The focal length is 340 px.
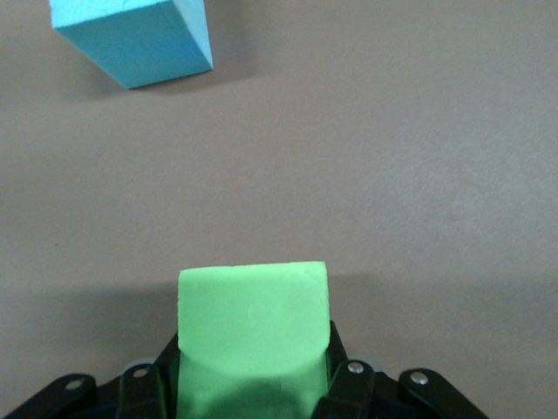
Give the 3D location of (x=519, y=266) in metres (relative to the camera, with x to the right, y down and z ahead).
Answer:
(0.127, 0.030, 0.178)

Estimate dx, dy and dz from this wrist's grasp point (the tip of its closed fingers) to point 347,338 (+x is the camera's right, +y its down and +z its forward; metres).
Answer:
(0.047, 0.010, 0.020)

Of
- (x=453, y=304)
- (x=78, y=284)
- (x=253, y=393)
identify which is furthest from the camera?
(x=78, y=284)

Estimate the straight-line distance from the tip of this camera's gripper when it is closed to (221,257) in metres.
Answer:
0.05

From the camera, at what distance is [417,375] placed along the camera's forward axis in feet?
0.34

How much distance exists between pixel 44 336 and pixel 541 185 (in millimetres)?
298

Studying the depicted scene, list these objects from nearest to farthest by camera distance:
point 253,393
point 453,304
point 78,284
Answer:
point 253,393 → point 453,304 → point 78,284

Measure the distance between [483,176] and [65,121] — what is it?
0.25 metres

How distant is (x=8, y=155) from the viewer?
0.22 m

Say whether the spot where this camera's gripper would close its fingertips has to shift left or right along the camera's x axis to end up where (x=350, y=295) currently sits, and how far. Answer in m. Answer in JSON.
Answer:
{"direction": "right", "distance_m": 0.049}

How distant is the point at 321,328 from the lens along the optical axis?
125 mm

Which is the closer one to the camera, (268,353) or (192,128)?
(268,353)

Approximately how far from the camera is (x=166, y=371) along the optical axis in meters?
0.12

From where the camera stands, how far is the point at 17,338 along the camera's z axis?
20.3 cm

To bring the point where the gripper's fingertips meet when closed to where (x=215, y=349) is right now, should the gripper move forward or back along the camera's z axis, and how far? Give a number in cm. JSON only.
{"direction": "back", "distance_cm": 3.9}

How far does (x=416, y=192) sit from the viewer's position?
18.7 cm

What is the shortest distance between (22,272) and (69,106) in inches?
4.28

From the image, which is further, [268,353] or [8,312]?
[8,312]

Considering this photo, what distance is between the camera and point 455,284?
0.592ft

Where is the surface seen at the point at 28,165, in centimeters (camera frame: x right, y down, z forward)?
(-16.2, -2.9, 21.4)

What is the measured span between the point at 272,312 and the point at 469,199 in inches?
5.08

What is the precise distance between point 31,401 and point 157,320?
0.321 feet

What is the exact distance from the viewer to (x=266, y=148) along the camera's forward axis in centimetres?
19.9

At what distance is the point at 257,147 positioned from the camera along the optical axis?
19.9cm

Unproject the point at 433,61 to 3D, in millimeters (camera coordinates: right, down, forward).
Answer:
(88, -86, 194)

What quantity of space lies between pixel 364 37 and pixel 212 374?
0.20m

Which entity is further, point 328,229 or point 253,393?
point 328,229
